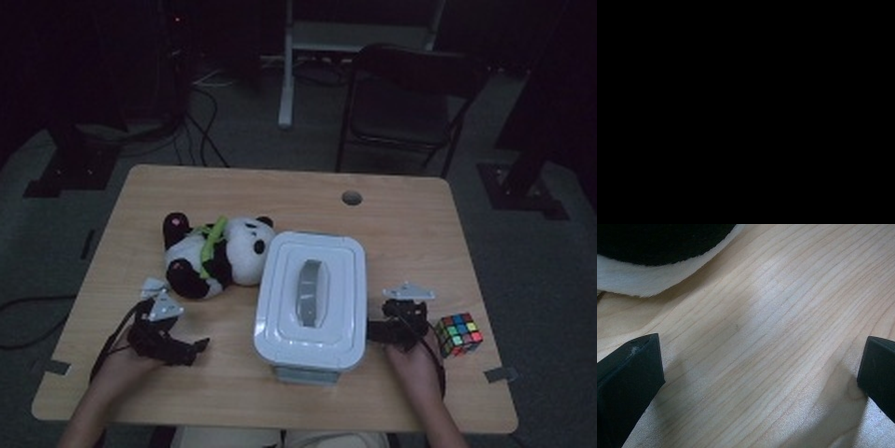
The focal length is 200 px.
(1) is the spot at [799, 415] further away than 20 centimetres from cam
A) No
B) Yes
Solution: A
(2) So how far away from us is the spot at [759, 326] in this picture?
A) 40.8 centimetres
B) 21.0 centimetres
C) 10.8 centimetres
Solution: C
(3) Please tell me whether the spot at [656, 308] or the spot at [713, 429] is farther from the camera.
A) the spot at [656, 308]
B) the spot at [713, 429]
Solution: A
